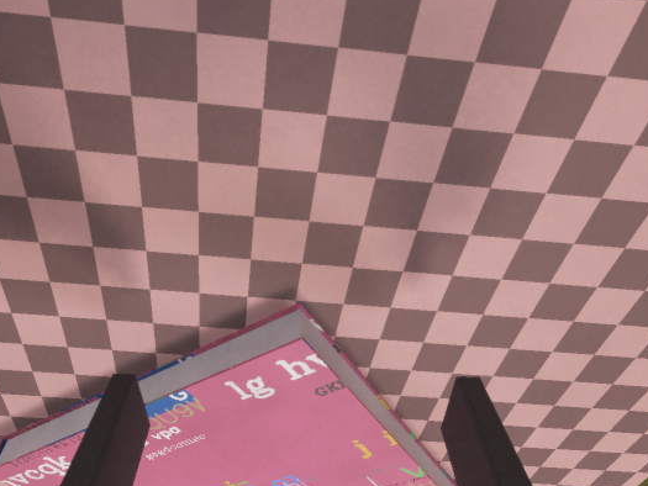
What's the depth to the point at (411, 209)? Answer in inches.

Maybe 5.5 inches.

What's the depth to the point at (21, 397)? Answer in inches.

Maybe 7.2 inches.

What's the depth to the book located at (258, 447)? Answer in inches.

Maybe 7.3 inches.

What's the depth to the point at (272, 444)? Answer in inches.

Maybe 7.2 inches.

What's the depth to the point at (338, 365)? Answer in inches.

Maybe 6.7 inches.

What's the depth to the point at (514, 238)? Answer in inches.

Maybe 5.9 inches.

